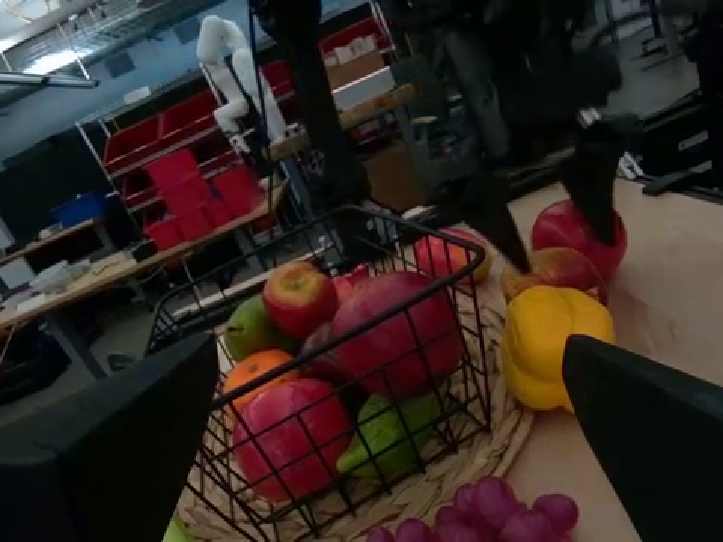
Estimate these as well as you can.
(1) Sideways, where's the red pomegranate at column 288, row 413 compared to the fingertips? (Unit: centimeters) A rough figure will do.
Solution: Left: 5 centimeters.
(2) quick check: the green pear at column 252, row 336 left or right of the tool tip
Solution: Left.
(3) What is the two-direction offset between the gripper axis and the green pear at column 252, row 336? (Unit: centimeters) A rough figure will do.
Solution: Left: 11 centimeters / down: 14 centimeters.
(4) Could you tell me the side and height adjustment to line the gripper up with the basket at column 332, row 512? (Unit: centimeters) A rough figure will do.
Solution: Left: 3 centimeters / down: 20 centimeters.
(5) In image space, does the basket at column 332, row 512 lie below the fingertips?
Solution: Yes.
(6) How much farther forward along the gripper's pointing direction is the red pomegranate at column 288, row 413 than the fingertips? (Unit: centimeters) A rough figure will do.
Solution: Approx. 16 centimeters.
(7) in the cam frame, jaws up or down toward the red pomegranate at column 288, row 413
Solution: Down.
